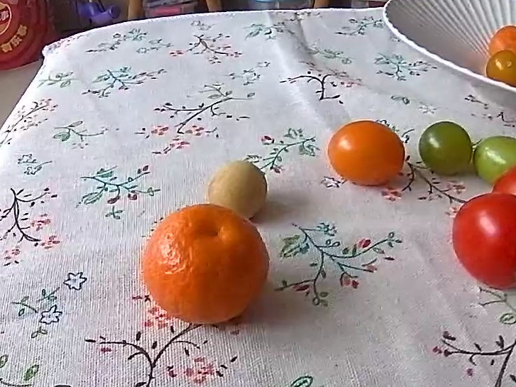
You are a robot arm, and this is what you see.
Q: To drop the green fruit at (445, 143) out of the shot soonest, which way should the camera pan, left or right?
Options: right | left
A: left
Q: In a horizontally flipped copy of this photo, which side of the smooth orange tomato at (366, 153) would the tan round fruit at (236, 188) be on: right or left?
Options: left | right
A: right
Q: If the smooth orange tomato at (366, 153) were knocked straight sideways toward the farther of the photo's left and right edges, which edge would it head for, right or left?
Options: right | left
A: left
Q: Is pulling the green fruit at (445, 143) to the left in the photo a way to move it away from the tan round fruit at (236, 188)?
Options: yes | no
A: no
